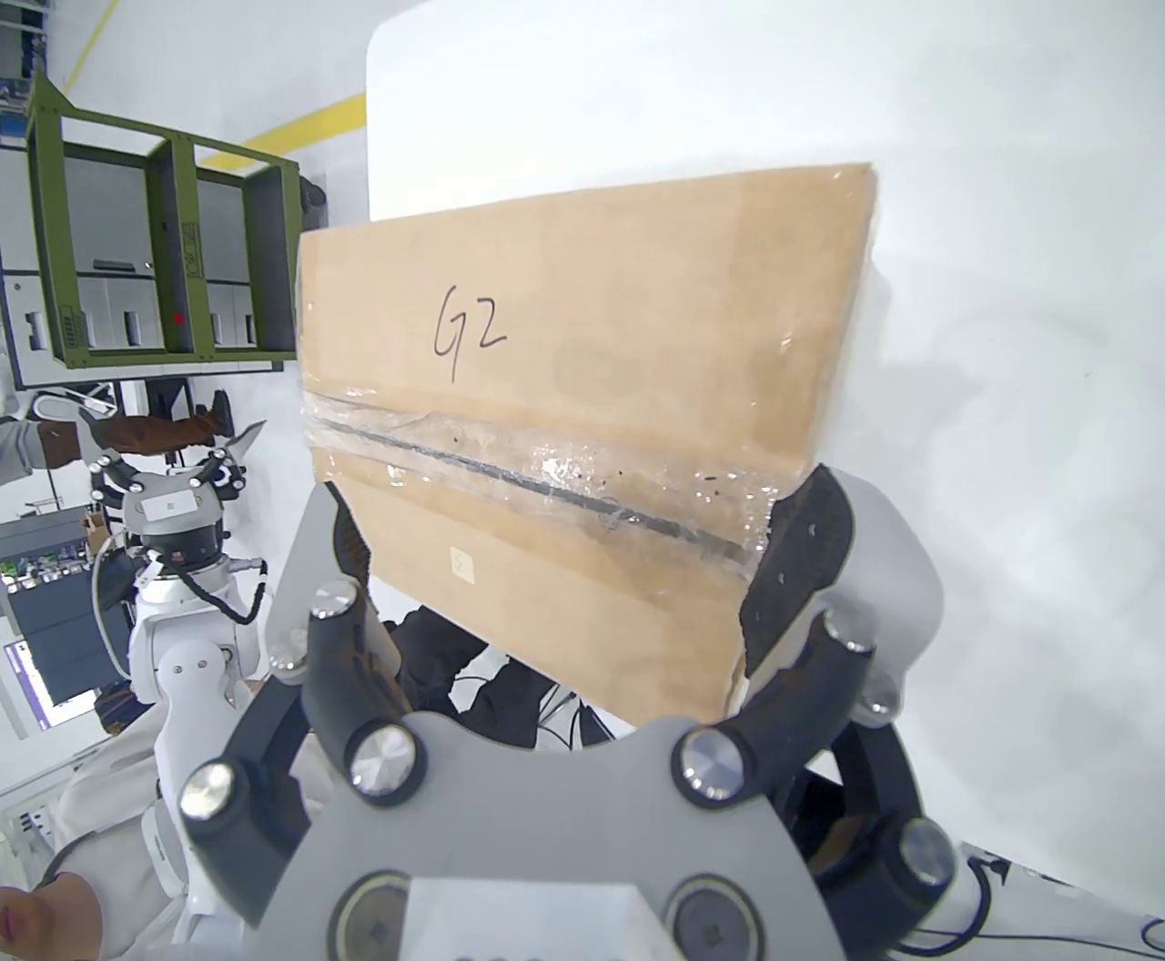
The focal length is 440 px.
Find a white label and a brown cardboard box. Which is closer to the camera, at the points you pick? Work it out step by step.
White label: at (167, 505), depth ≈ 37.4 cm
Brown cardboard box: at (564, 405), depth ≈ 19.1 cm
Depths: 19.1 < 37.4
Answer: brown cardboard box
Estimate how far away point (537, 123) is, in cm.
33.4
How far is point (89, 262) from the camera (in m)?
1.245
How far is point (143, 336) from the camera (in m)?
1.432
